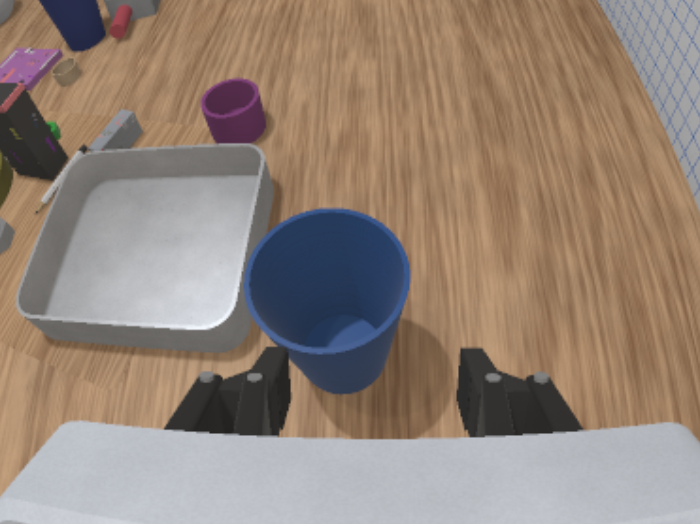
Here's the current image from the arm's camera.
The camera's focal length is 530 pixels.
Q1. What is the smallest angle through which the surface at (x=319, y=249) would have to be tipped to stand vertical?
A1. 7°

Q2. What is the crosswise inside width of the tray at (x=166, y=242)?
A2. 6.2 inches

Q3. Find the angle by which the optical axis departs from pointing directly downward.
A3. 32°

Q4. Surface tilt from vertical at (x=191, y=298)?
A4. 90°

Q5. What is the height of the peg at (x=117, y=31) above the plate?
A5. 2.0 inches

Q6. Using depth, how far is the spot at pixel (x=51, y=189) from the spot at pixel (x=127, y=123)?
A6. 3.8 inches

